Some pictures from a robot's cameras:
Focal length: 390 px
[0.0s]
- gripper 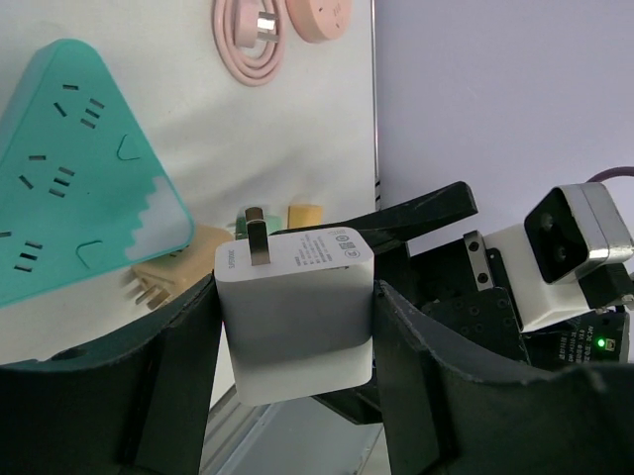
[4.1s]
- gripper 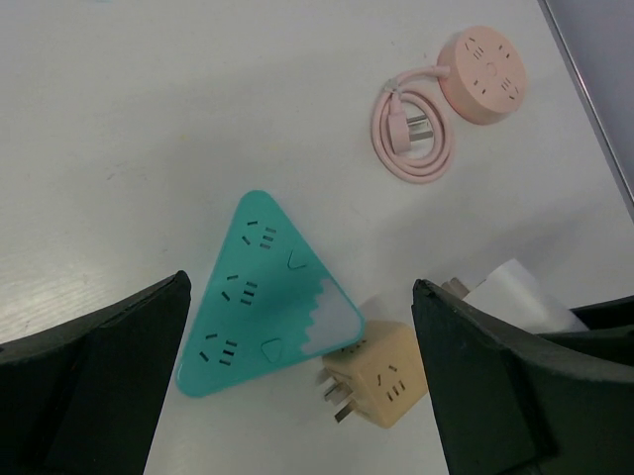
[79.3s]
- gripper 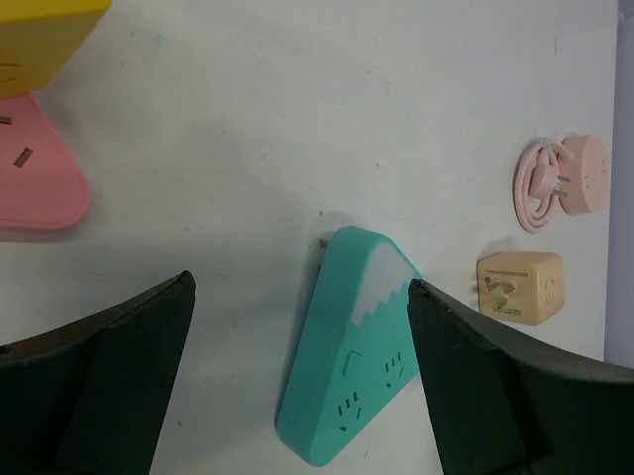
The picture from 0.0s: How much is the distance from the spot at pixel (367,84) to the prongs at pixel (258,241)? 540 millimetres.
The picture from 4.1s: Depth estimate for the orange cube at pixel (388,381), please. 274 millimetres.
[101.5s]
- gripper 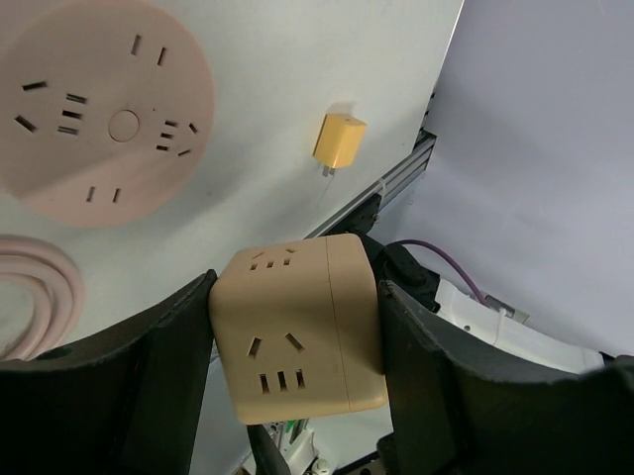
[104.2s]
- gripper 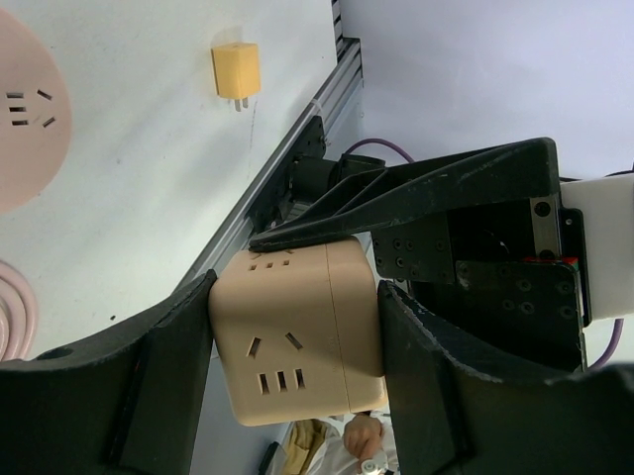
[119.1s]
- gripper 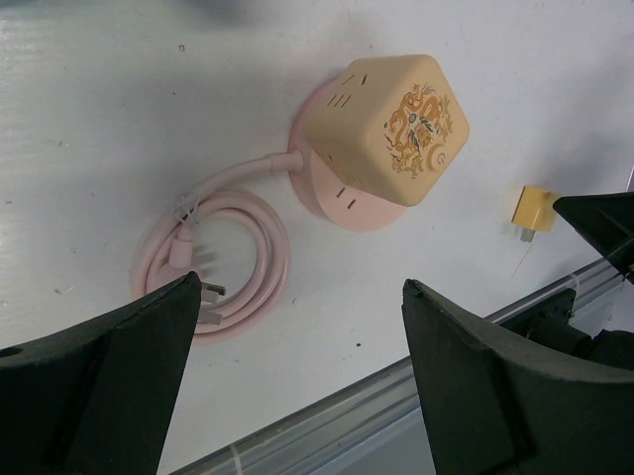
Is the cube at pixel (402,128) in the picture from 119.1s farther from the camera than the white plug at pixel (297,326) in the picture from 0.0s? Yes.
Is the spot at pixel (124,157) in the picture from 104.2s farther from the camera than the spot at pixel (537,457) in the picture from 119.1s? Yes.
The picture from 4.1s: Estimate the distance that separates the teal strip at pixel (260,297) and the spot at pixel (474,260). 238 millimetres.
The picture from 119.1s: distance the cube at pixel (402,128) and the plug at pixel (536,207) 287 millimetres.
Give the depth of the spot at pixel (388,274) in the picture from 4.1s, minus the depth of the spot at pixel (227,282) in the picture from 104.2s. 222 millimetres.
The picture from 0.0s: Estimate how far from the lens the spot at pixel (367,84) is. 600 millimetres.
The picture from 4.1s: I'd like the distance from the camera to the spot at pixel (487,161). 426 millimetres.
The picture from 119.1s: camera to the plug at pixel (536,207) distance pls 394 millimetres.
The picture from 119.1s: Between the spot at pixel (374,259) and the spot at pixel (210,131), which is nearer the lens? The spot at pixel (210,131).
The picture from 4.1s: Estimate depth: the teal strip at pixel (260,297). 270 millimetres.
